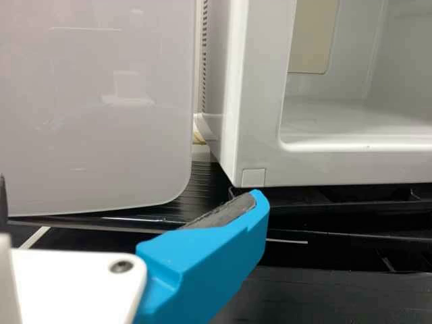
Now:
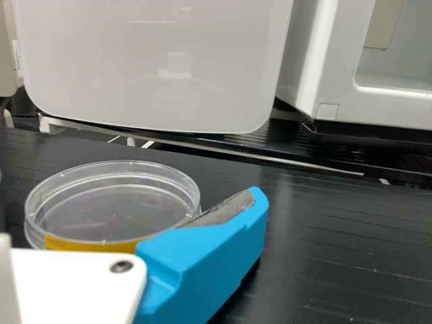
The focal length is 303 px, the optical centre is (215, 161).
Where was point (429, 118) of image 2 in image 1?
[372, 172]
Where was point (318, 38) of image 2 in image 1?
[229, 92]
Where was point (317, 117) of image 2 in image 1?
[242, 186]
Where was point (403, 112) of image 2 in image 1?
[342, 169]
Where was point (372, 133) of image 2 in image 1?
[309, 196]
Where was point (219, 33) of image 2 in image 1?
[104, 93]
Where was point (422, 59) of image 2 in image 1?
[356, 81]
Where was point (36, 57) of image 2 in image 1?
out of view
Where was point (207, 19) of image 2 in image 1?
[84, 77]
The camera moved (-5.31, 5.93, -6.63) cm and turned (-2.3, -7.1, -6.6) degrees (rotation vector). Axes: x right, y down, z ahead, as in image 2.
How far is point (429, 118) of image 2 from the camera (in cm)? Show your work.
Same point in image 1: (372, 172)
Lens distortion: small
Corrected for the turn = (372, 172) rotated by (2.3, 7.1, 6.6) degrees = (421, 182)
Parallax in y = 182 - 118 = 64 px
Pixels from centre = 182 - 161 = 21 px
Depth = (focal length * move down - pixels from centre * move ahead) / parallax = (303 * 5.93 - 21 * (-6.63)) / 64 = (1796.79 - (-139.23)) / 64 = 1936.02 / 64 = 30.3 cm
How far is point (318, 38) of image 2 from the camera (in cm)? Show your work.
Same point in image 1: (229, 92)
Lens distortion: small
Corrected for the turn = (229, 92) rotated by (2.3, 7.1, 6.6) degrees = (276, 82)
Parallax in y = 82 - 38 = 44 px
Pixels from centre = 82 - 161 = -79 px
Depth = (focal length * move down - pixels from centre * move ahead) / parallax = (303 * 5.93 - (-79) * (-6.63)) / 44 = (1796.79 - 523.77) / 44 = 1273.02 / 44 = 28.9 cm
